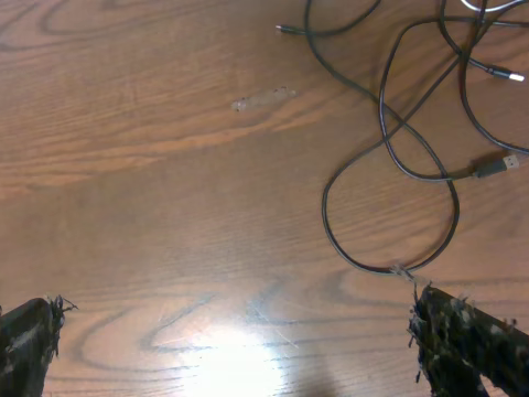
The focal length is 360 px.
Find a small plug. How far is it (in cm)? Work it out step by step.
Position in the image: (488, 169)
Edges: (473, 172), (517, 160)
Apparent span = √((517 − 473)² + (172 − 160)²) = 46 px
Actual span ≈ 4.8 cm
Depth = focal length × actual span / apparent span = 360 × 4.8 / 46 = 37.6 cm
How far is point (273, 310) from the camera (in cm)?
42.2
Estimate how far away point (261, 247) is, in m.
0.433
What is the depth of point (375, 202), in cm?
41.5
